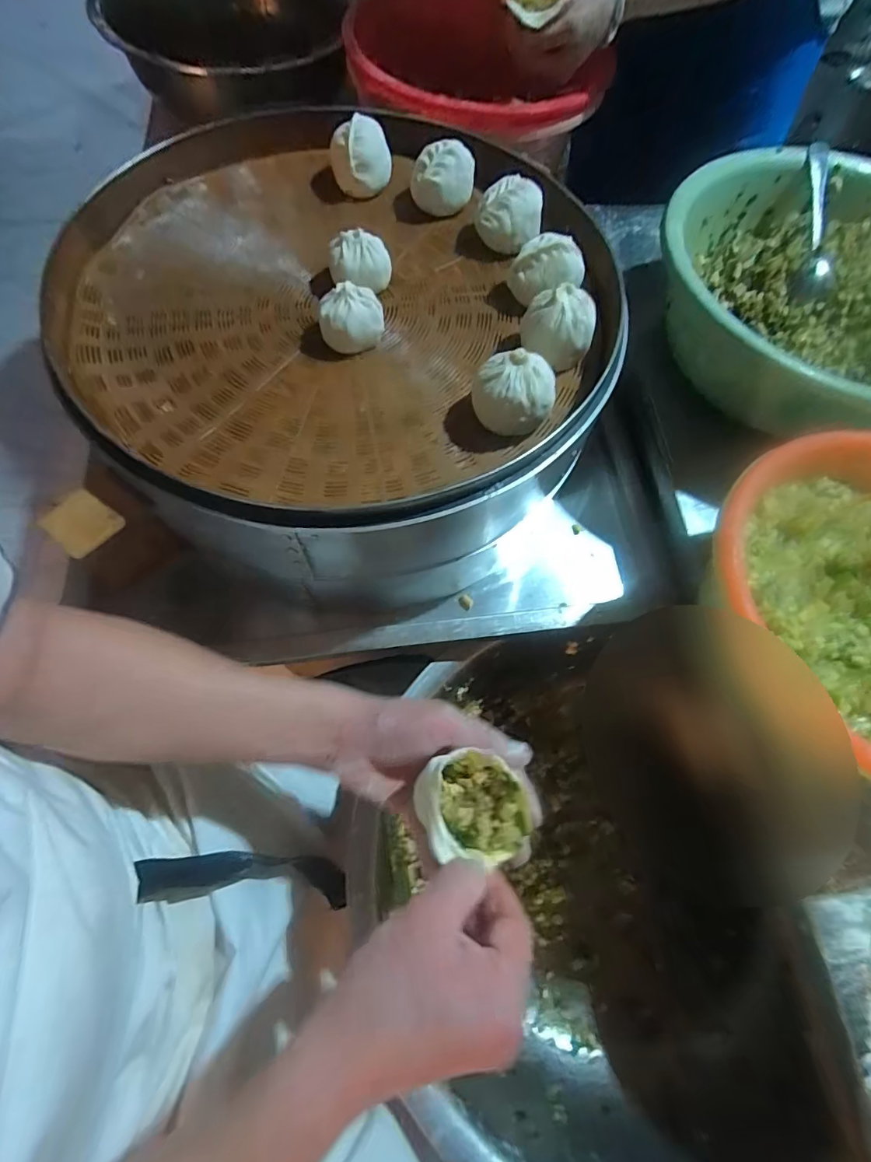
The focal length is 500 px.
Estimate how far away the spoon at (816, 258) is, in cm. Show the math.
Opposite edges: (823, 143), (808, 300)
Real size across the view: about 17.3 cm
Size in pixels = sqrt((823 - 808)^2 + (300 - 143)^2) = 158 px
Depth = focal length * real size / size in pixels = 500 * 17.3 / 158 = 54.7 cm
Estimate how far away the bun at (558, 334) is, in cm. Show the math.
Opposite edges: (584, 289), (534, 352)
Real size across the view: about 7.0 cm
Size in pixels = sqrt((584 - 534)^2 + (352 - 289)^2) = 80 px
Depth = focal length * real size / size in pixels = 500 * 7.0 / 80 = 43.8 cm
